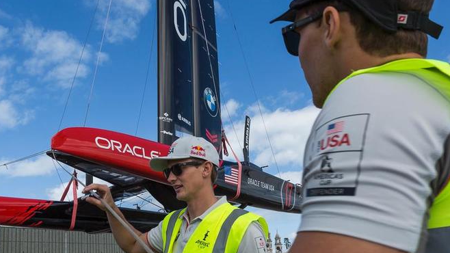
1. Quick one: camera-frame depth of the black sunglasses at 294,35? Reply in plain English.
It's roughly 0.990 m from the lens.
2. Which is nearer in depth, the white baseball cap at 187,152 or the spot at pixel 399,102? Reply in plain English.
The closer one is the spot at pixel 399,102.
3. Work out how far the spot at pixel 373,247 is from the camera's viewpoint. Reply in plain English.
0.595 m.
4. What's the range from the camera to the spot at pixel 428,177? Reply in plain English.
Depth: 0.615 m.
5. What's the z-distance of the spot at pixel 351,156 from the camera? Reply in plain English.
It's 0.624 m away.
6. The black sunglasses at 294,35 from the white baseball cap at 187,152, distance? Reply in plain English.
Estimated: 0.942 m.
